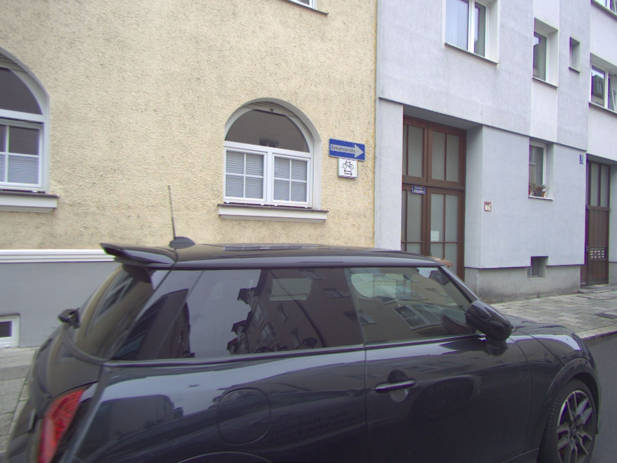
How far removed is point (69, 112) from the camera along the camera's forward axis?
14.6ft

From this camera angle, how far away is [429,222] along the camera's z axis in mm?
8442

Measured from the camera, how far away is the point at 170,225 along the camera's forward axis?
5073 mm

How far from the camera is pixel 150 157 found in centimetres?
493

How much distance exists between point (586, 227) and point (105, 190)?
13.3 meters

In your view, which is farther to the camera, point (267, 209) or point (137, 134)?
point (267, 209)

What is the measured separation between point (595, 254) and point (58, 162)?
14903mm

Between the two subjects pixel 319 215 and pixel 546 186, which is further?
pixel 546 186

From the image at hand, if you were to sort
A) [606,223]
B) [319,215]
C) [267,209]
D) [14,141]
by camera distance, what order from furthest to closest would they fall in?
[606,223]
[14,141]
[319,215]
[267,209]

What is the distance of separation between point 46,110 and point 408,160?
20.7 ft

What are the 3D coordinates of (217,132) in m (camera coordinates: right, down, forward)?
(-1.30, -1.35, 5.39)

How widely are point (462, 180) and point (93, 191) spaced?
7511 millimetres

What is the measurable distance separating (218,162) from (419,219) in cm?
459

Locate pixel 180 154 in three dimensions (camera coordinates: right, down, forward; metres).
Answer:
(-1.75, -1.01, 5.12)

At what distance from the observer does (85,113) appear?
4511mm

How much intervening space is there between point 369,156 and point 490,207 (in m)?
3.58

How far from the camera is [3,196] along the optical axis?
4.04m

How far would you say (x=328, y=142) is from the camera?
255 inches

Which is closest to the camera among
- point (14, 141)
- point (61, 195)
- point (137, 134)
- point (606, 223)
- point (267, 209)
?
point (61, 195)

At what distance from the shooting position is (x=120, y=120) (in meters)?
4.72

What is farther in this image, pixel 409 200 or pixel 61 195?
pixel 409 200

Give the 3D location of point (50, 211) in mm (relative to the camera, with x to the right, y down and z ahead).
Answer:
(-3021, -225, 4326)

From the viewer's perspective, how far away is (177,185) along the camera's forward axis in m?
5.11
